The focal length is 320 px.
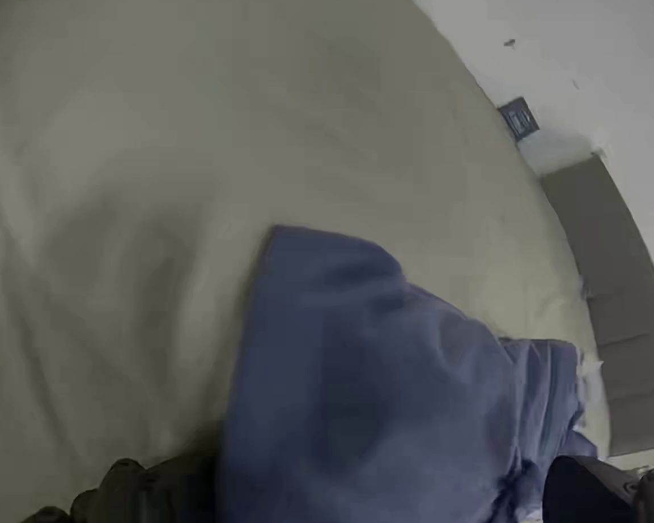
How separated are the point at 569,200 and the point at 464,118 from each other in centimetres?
84.9

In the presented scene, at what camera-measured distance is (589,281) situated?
0.764 metres

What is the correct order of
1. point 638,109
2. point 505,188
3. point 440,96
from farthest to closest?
point 638,109 → point 505,188 → point 440,96

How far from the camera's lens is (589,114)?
0.900 metres

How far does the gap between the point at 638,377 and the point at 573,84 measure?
3.413ft

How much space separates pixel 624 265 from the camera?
2.290 ft

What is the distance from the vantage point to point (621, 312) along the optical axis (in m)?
0.645

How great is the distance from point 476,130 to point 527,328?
340mm

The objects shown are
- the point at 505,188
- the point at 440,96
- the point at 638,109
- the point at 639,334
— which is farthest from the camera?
the point at 638,109

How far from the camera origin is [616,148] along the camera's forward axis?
0.954 meters

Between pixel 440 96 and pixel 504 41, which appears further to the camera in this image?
pixel 504 41

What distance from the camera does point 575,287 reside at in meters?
0.693

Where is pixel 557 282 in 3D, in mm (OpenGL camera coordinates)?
(471, -29, -546)

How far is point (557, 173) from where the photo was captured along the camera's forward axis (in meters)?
1.045

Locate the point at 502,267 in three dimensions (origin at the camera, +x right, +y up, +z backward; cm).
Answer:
(19.1, -0.2, -31.5)

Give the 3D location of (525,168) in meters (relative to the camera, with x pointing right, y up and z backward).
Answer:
(0.580, 0.307, -0.830)

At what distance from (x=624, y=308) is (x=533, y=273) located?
0.593m

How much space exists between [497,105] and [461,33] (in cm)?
32.3

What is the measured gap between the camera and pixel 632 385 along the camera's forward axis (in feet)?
1.754

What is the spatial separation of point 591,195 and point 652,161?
1.828 feet

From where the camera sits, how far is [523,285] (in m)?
0.354

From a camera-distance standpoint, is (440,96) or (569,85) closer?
(440,96)

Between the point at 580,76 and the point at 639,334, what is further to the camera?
the point at 580,76
